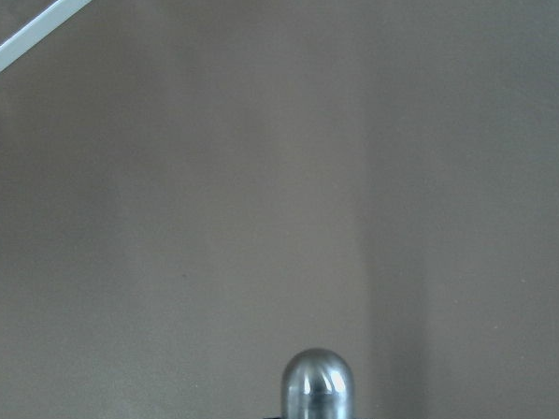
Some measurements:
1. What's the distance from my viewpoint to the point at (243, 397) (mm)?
230
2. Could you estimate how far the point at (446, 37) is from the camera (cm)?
19.8
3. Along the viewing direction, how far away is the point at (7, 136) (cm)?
21.6
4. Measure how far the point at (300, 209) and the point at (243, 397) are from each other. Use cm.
10.5
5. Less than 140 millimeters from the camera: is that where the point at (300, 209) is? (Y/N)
N.
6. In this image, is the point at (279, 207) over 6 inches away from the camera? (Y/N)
Y.
